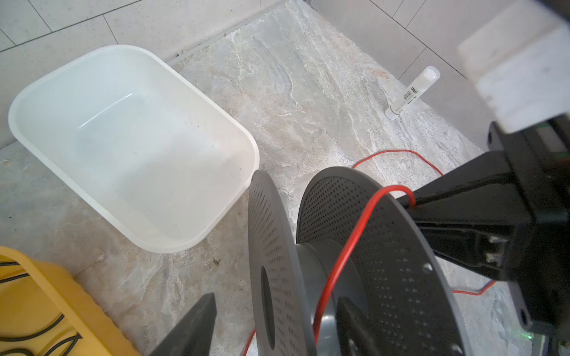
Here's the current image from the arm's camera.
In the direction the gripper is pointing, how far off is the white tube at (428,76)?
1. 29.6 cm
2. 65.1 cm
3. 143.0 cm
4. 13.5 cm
1
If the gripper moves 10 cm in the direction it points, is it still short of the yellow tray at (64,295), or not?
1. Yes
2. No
2
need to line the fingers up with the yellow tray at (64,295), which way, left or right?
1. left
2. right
1
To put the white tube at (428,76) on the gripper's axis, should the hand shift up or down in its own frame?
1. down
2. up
2
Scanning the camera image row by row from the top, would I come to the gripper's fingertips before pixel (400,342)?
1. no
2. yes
2
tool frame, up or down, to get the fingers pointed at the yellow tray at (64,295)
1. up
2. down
2
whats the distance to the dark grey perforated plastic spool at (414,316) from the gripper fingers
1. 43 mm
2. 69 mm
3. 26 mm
2
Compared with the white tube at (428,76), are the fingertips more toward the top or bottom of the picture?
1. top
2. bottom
2
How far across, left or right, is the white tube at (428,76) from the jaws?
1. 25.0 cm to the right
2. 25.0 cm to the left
1
